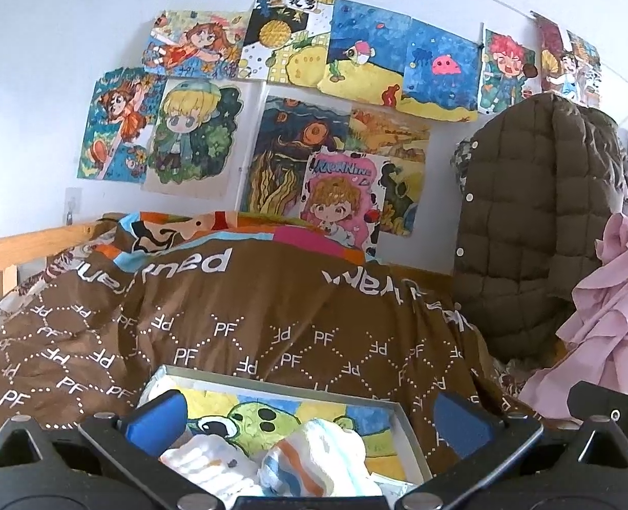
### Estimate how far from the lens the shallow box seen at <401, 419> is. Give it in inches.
20

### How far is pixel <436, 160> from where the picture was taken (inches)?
47

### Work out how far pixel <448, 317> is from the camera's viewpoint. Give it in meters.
0.78

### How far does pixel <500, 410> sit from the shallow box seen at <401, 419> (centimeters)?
19

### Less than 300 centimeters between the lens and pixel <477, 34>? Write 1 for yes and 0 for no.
1

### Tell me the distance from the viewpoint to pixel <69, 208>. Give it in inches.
43

